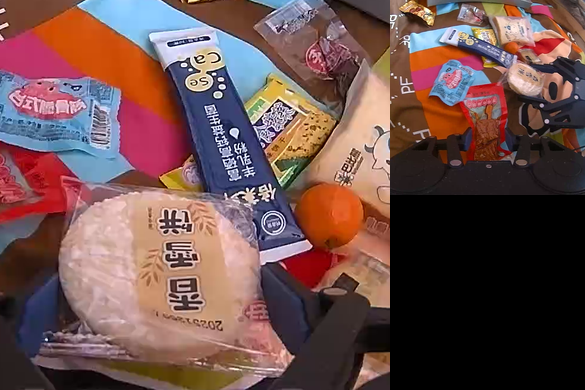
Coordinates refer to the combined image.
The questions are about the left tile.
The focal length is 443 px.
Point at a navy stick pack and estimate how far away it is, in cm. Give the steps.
Pixel: (217, 141)
Opposite edges: (195, 156), (254, 129)
Apparent size = sqrt((254 - 195)^2 + (156 - 129)^2) = 65 px
Physical size: about 3.6 cm
Depth = focal length * physical size / apparent size = 443 * 3.6 / 65 = 24.5 cm
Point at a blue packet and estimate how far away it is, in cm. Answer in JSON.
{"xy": [45, 108], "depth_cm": 23.6}
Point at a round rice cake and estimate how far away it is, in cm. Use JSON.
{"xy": [158, 265], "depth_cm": 13.3}
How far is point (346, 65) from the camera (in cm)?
26.4
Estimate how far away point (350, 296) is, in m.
0.093
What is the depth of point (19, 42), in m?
0.278
